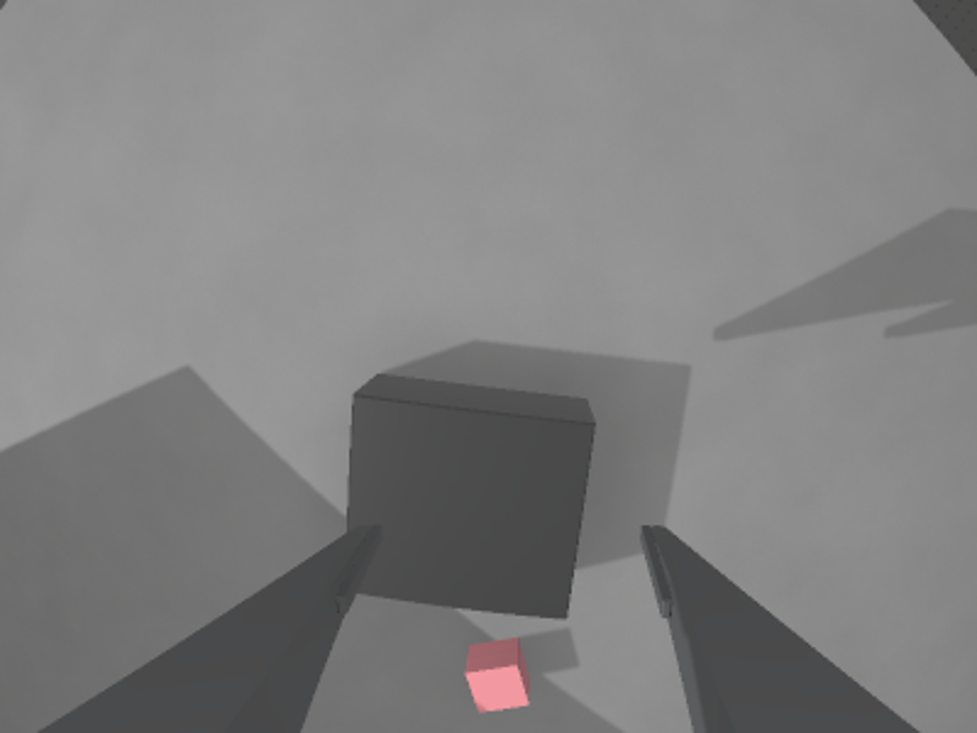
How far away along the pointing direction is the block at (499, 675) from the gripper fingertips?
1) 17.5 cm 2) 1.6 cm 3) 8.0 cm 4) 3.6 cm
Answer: 3) 8.0 cm
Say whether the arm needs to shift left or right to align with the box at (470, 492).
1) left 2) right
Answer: 1) left
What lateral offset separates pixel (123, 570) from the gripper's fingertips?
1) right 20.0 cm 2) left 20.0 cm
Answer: 2) left 20.0 cm
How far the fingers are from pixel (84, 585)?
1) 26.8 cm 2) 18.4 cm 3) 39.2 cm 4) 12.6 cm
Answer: 1) 26.8 cm
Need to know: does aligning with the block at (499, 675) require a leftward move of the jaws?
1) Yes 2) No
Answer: 1) Yes
